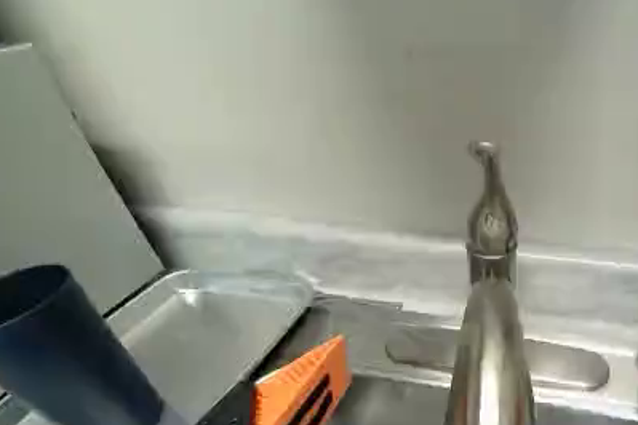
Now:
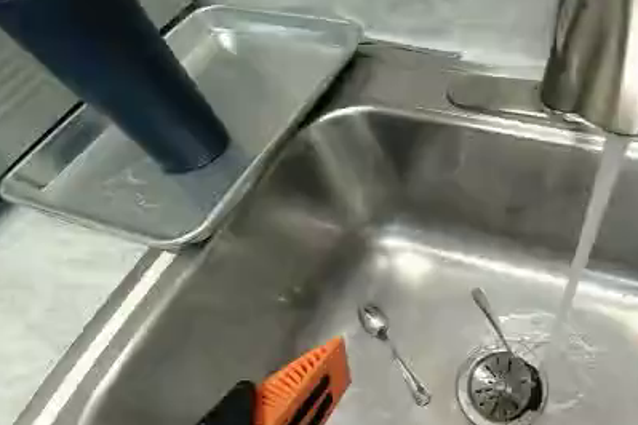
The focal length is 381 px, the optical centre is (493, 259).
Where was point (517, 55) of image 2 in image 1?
[449, 304]
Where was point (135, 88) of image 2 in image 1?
[72, 391]
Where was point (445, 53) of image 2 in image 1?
[388, 304]
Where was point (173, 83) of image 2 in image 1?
[114, 377]
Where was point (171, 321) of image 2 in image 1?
out of view
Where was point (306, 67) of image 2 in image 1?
[260, 322]
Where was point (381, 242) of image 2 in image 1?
out of view
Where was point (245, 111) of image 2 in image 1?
[188, 376]
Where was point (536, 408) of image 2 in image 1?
out of view
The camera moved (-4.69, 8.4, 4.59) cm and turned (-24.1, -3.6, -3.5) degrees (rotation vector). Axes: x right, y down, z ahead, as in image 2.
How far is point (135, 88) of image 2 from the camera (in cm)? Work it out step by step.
Same point in image 1: (72, 391)
Lens distortion: too large to triangulate
Depth by eye: about 28.9 cm
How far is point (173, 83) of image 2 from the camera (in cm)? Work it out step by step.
Same point in image 1: (114, 377)
Lens distortion: too large to triangulate
Depth by eye: about 31.2 cm
